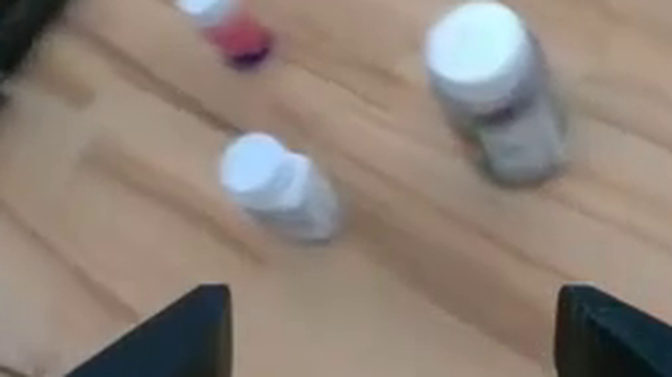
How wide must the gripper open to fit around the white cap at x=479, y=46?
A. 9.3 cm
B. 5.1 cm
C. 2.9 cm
B. 5.1 cm
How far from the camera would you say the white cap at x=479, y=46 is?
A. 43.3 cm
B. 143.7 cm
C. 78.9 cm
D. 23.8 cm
A. 43.3 cm
